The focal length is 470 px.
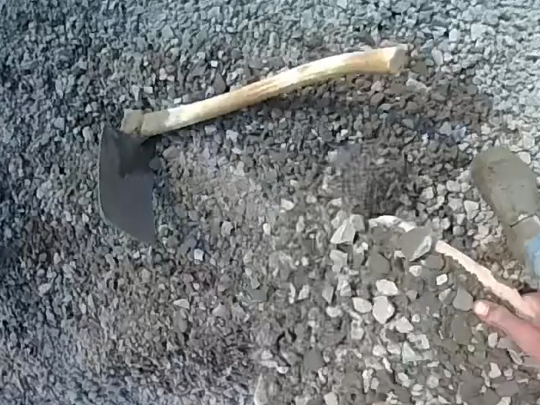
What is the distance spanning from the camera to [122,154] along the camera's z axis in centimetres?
96.6

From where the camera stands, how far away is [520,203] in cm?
84.2

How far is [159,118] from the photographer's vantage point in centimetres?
94.6

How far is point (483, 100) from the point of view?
35.11 inches

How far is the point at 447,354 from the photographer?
0.450 m

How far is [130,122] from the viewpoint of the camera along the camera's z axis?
3.168 ft

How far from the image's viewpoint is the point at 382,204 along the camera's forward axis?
37.44 inches
